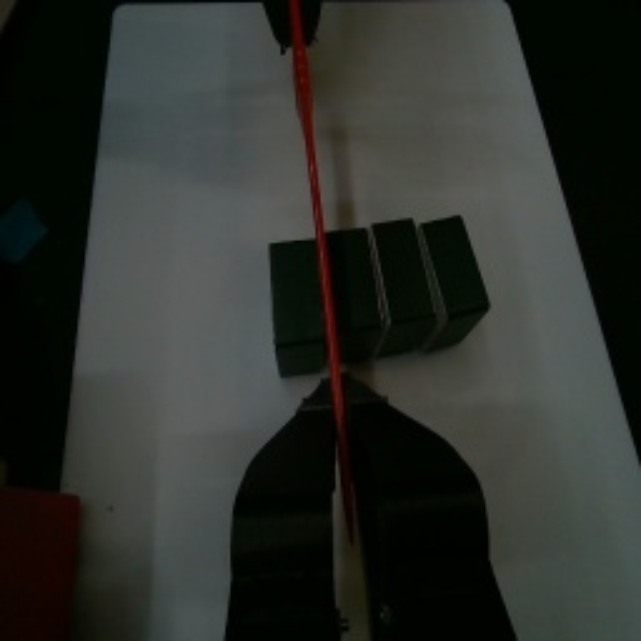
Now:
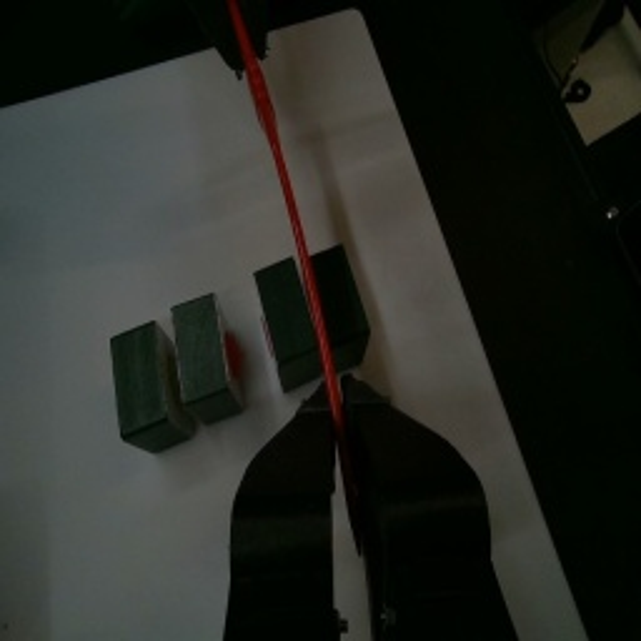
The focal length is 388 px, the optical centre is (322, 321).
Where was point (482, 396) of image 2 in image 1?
[584, 397]
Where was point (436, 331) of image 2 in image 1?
[541, 322]
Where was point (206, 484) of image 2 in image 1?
hidden
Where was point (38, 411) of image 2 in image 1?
[128, 305]
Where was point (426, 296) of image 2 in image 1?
[533, 285]
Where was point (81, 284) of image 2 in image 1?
[180, 190]
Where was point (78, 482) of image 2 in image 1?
[164, 384]
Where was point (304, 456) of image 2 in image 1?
on the gripper
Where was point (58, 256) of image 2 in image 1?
[159, 158]
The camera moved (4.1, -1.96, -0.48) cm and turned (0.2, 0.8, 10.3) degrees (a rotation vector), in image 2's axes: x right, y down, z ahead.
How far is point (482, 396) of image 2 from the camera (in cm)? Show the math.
In image 1: (584, 397)
Lens distortion: small, but non-square pixels can throw off triangulation
Depth by eye ≈ 16.6 cm
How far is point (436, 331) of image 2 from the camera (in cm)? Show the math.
In image 1: (541, 322)
Lens distortion: small
Without the rotation = (541, 322) rotated by (-0.2, -0.8, -10.3) degrees = (531, 285)
Shift in x = 531 - 436 = 95 px
Pixels from centre = 531 - 322 = 209 px
Depth = (focal length * move right - pixels from centre * move ahead) / shift = (388 * 4.1 - 209 * (-0.48)) / 95 = (1590.8 - (-100.32)) / 95 = 1691.12 / 95 = 17.8 cm
